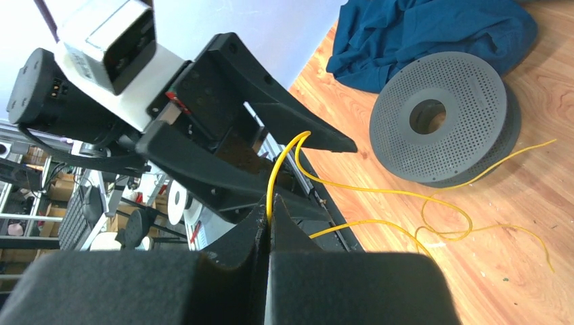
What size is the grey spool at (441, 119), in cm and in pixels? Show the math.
Real size ≈ 19.9 cm
Endpoints: (406, 67), (478, 174)
Apparent size = √((478 − 406)² + (174 − 67)²) = 129 px
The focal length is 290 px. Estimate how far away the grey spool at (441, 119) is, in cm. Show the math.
Distance from the camera = focal length × real size / apparent size = 290 × 19.9 / 129 = 44.7 cm
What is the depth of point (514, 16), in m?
0.381
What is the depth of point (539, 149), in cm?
37.9
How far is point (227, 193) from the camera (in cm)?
21.3
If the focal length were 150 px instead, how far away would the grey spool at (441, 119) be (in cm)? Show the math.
Distance from the camera = focal length × real size / apparent size = 150 × 19.9 / 129 = 23.1 cm
